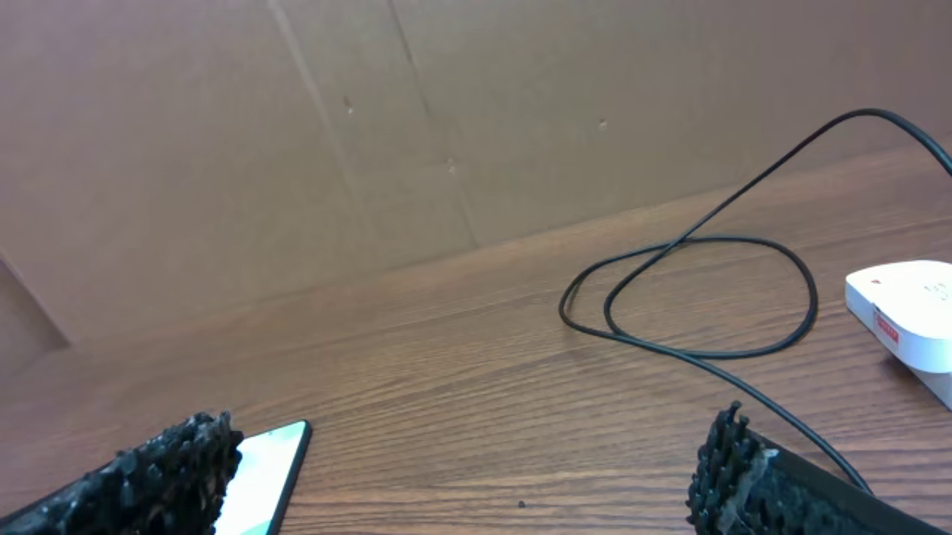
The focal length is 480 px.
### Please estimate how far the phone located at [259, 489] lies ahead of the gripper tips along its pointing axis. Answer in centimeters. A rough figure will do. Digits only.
19

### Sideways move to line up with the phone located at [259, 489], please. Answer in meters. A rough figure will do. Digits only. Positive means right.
-0.17

